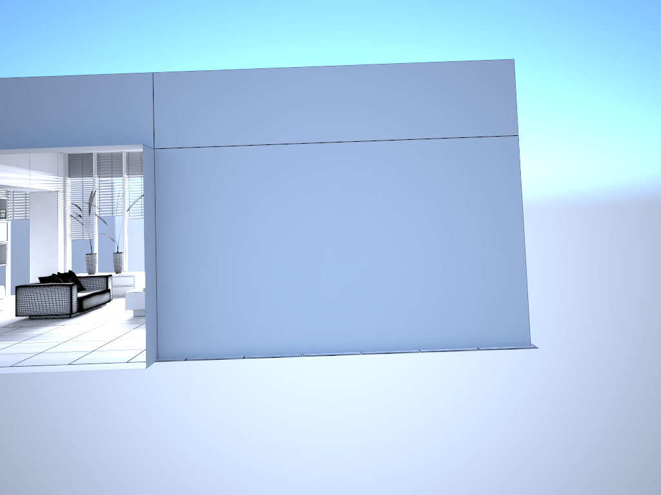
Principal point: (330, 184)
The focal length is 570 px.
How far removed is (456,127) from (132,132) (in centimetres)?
347

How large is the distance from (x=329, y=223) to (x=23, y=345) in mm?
4130

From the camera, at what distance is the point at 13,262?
728 inches

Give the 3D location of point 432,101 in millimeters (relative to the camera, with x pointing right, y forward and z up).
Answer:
(1098, 6108, 890)

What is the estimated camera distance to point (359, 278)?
236 inches

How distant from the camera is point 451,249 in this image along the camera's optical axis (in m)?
6.01

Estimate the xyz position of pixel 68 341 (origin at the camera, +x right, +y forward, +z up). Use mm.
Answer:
(-3258, 7065, -1960)

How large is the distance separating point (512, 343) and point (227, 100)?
3.96m

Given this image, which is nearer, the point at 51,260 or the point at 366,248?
the point at 366,248

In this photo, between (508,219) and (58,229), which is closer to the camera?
(508,219)

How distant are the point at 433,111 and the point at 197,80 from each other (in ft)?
8.40

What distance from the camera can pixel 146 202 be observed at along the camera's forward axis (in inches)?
227

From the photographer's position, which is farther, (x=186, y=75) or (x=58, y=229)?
(x=58, y=229)

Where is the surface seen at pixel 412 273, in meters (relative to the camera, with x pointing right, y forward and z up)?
(0.86, 5.99, -0.94)

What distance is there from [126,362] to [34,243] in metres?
7.35

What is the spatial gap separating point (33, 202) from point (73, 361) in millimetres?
7122

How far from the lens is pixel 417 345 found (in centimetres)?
594

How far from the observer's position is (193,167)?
6.08 meters

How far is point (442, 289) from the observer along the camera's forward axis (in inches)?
235

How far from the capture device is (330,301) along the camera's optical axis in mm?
5977

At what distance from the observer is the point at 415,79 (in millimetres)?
6127
